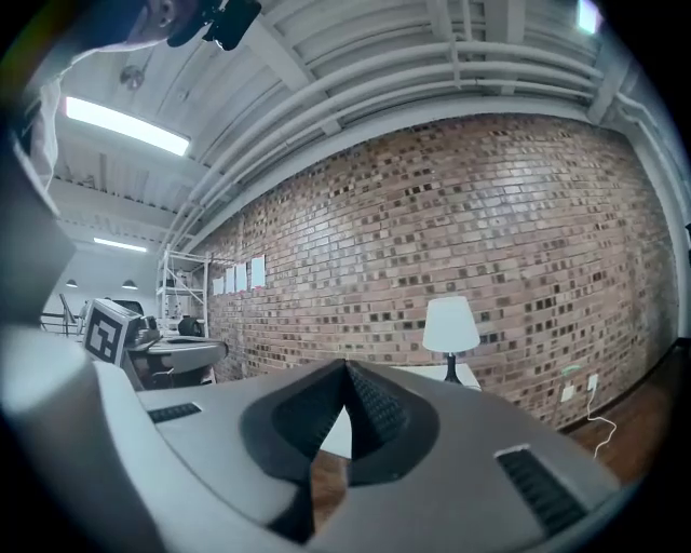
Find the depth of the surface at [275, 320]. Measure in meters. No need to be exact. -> Approx. 1.24 m.
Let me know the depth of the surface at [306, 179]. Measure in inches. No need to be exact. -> Approx. 50 in.
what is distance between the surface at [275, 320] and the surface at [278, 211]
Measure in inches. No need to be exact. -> Approx. 38 in.
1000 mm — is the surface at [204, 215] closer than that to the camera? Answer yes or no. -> No.
